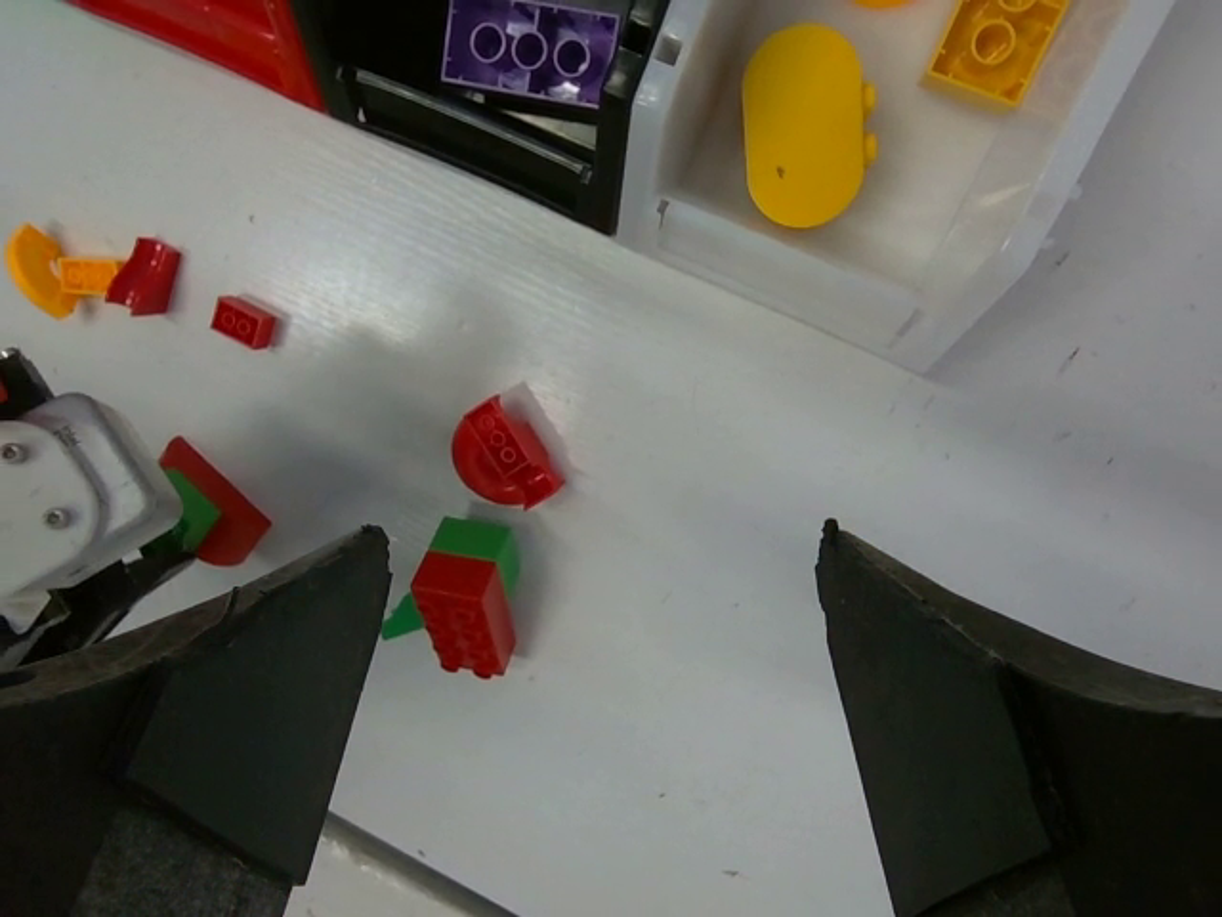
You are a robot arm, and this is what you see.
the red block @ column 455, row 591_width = 3.5 cm
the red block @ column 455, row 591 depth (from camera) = 30.4 cm
